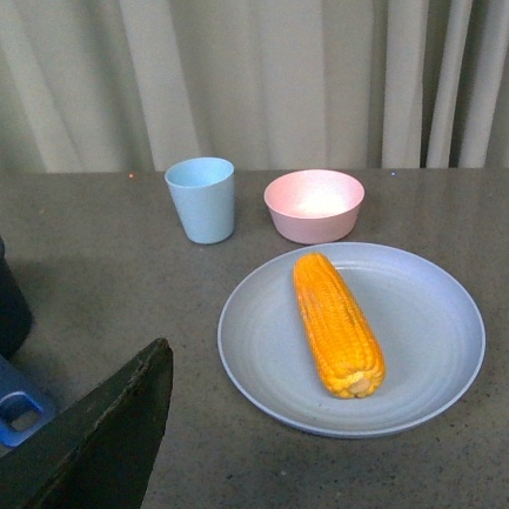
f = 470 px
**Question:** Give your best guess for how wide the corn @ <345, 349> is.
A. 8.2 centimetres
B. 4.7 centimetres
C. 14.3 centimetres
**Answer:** B.

